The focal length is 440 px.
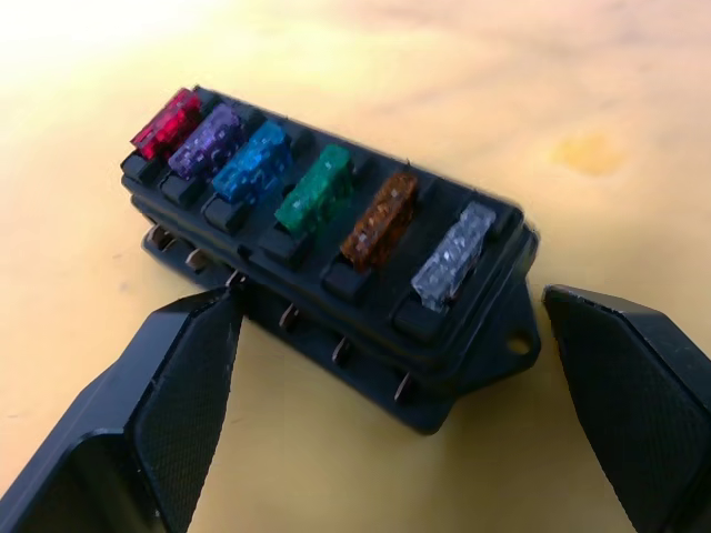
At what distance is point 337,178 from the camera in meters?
0.097

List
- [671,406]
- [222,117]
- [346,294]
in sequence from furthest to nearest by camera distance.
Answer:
[222,117]
[346,294]
[671,406]

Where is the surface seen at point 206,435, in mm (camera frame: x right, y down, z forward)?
(-26, 30, 77)

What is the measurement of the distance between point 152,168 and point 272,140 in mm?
40

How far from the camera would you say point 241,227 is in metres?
0.104

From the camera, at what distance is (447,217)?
0.306 ft

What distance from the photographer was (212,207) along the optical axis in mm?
104

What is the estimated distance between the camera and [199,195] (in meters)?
0.112

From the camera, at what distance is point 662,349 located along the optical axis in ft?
0.218

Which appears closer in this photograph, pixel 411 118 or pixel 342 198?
pixel 342 198

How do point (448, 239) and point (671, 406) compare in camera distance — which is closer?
point (671, 406)

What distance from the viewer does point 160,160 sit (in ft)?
0.404

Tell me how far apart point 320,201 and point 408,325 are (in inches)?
1.35

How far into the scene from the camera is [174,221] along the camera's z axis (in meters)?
0.113

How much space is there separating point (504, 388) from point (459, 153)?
0.074 m

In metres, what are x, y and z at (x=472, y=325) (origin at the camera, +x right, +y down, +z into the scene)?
(0.022, 0.012, 0.085)

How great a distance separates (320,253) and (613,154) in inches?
3.75

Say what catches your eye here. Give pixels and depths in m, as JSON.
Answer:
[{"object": "small black plastic fuse box", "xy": [334, 260], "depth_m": 0.091}]
